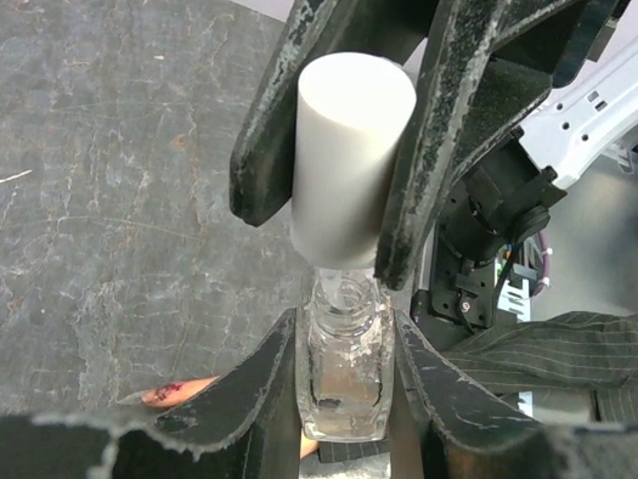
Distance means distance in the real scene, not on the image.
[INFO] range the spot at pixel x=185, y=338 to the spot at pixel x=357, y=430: 33.7cm
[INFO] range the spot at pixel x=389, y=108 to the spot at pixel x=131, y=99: 54.4cm
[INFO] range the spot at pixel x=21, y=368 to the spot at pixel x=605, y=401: 51.2cm
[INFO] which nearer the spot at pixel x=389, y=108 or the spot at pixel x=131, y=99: the spot at pixel x=389, y=108
